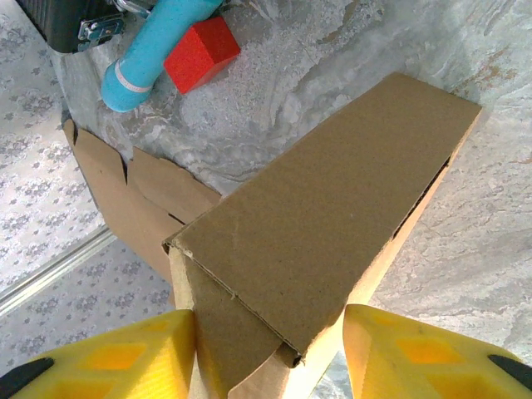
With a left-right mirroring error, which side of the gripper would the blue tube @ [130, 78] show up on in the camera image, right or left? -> Right
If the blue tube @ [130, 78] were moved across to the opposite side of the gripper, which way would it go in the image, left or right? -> Right
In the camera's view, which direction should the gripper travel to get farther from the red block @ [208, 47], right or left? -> Right
